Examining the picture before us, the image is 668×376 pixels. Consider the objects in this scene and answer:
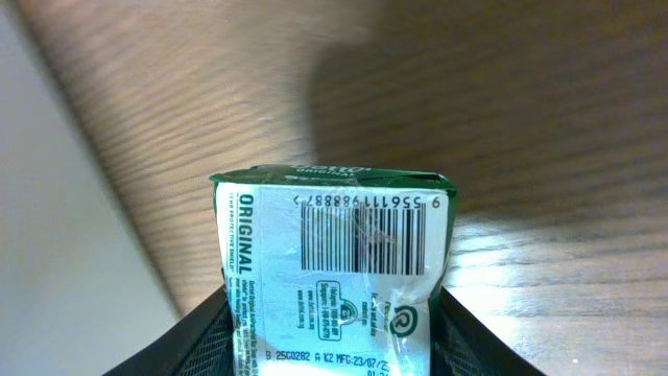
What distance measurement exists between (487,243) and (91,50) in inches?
6.95

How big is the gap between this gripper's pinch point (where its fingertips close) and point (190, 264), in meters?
0.102

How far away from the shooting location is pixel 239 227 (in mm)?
72

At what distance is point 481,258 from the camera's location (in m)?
0.115

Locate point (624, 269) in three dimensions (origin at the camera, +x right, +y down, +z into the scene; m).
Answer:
(0.088, 0.025, 0.101)

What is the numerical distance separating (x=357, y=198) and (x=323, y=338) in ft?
0.104

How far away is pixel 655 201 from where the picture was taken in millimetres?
92

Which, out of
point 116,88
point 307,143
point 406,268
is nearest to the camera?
point 406,268

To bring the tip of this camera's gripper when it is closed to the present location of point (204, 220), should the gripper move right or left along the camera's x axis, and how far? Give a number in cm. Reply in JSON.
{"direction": "left", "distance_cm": 5.8}

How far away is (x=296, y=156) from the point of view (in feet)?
0.416

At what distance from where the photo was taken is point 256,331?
7.5 centimetres

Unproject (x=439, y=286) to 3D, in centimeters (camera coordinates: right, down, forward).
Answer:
(2.3, 2.1, 7.2)

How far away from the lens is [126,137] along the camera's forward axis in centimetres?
15.4

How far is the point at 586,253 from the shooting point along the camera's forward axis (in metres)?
0.103

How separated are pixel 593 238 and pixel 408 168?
59mm

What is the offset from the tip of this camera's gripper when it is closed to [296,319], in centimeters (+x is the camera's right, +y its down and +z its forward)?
(-0.7, -0.6, -2.1)

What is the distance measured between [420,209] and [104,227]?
0.506 feet

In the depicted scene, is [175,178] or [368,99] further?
[175,178]

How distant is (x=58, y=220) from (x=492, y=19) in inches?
6.99

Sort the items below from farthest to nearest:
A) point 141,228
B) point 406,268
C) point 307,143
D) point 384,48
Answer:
point 141,228, point 307,143, point 384,48, point 406,268

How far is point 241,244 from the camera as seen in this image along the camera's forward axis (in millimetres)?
72

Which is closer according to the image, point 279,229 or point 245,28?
point 279,229

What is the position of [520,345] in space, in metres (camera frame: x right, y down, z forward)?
(0.068, 0.057, 0.121)

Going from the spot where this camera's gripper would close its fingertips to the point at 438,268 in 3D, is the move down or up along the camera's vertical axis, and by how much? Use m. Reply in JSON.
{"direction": "up", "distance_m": 0.018}

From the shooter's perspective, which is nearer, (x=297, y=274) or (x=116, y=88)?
(x=297, y=274)

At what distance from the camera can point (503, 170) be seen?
0.103 metres

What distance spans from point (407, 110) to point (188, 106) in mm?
87
